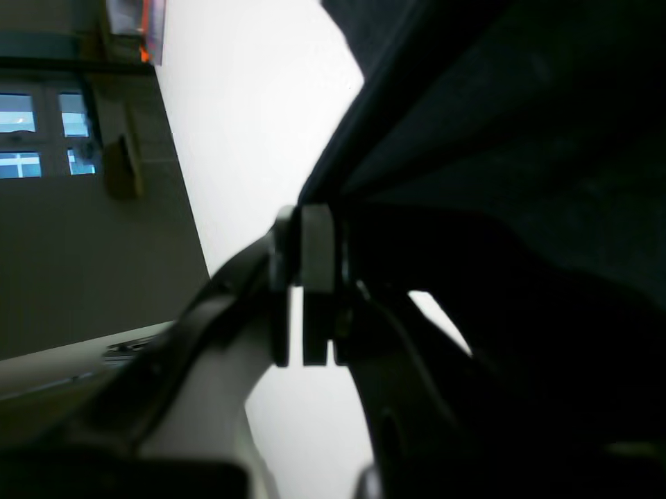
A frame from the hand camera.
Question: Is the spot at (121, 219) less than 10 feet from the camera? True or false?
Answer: True.

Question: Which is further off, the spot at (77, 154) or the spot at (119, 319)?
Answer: spot at (77, 154)

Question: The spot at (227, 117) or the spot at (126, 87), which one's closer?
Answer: spot at (227, 117)

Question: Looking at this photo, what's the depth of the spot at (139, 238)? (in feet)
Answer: 5.8

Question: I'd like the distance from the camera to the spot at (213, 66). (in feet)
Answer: 1.2

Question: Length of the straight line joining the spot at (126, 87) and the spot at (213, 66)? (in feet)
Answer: 6.5

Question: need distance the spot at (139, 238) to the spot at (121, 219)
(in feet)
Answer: 0.4

